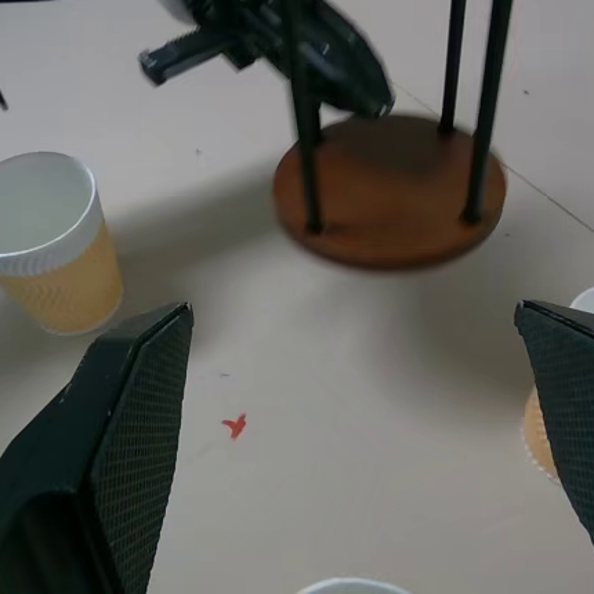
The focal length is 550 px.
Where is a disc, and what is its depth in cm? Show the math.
Pixel: (394, 178)
Edges: (274, 192), (504, 192)
Size in pixels = 504 - 274 = 230 px
True size: about 9.8 cm
Distance = focal length * true size / size in pixels = 550 * 9.8 / 230 = 23.4 cm
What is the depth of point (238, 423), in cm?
28.7
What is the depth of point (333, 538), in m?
0.25
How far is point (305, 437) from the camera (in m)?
0.28
